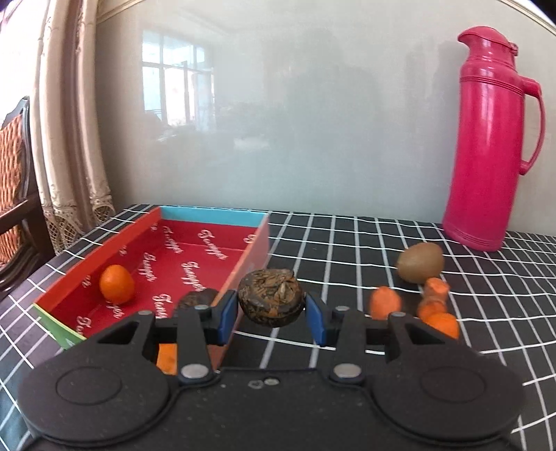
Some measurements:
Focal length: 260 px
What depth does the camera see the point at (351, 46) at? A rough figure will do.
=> 36 cm from the camera.
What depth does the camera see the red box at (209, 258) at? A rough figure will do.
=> 33 cm from the camera.
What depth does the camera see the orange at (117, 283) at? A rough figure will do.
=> 23 cm from the camera.
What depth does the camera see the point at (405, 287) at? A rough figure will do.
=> 27 cm from the camera.
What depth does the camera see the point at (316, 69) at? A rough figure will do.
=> 39 cm from the camera.
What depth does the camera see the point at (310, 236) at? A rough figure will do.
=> 40 cm from the camera.
